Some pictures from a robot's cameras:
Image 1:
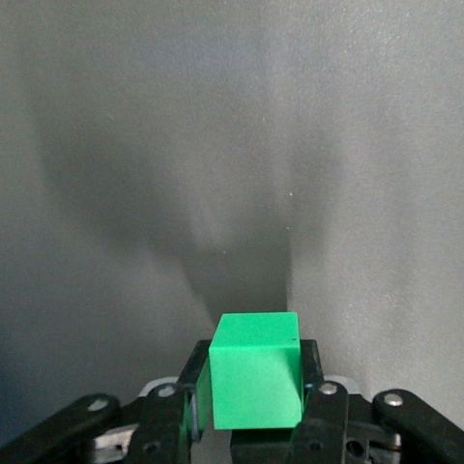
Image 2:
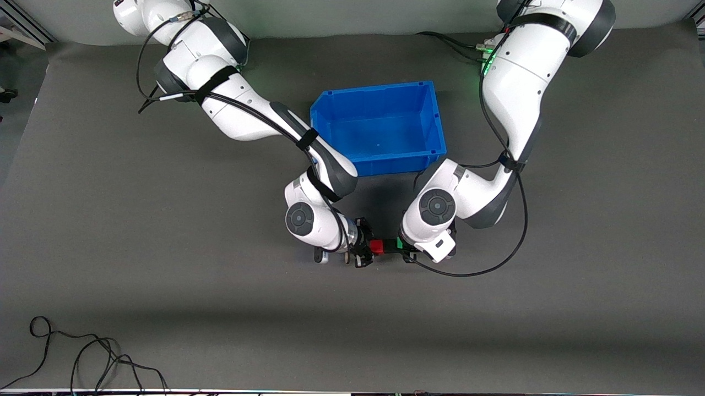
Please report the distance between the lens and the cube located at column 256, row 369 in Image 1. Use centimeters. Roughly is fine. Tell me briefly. Close to 14 centimeters.
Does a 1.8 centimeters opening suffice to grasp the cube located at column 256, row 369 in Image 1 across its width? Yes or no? no
